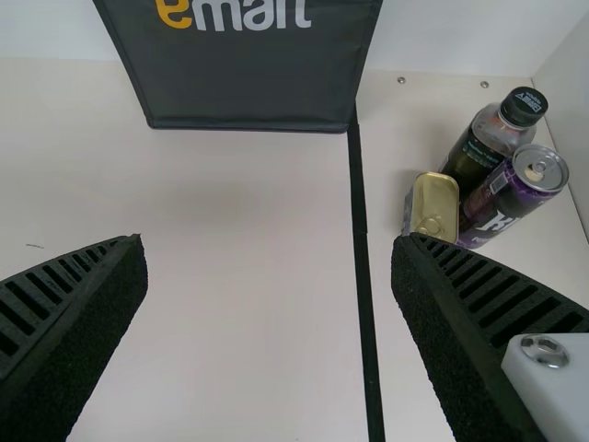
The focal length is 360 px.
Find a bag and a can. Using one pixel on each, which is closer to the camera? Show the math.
Bag: pixel (254, 64), depth ≈ 41.3 cm
Can: pixel (530, 179), depth ≈ 34.2 cm
Comparison: 34.2 < 41.3
Answer: can
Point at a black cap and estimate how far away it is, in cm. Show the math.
Position in the image: (525, 106)
Edge pixels: (511, 122), (537, 91)
Apparent span = √((537 - 511)² + (122 - 91)²) = 40 px
Physical span ≈ 4.0 cm
Distance = focal length · physical span / apparent span = 360 · 4.0 / 40 = 36.0 cm
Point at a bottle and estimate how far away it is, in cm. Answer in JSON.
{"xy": [503, 126], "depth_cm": 38.1}
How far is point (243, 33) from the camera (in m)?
0.370
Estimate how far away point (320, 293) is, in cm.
43.6
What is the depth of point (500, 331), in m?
0.071
